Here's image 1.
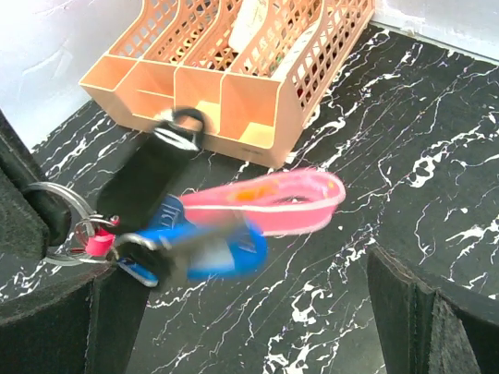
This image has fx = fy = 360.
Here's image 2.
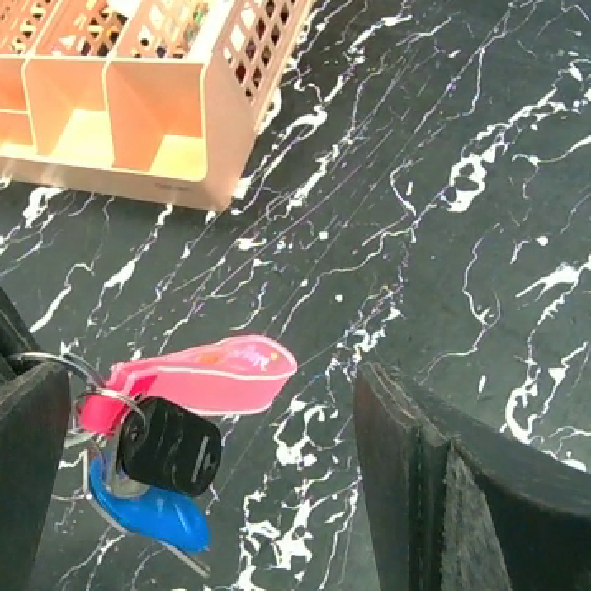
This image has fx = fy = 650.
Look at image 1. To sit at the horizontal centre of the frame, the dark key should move right.
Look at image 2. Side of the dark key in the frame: left.
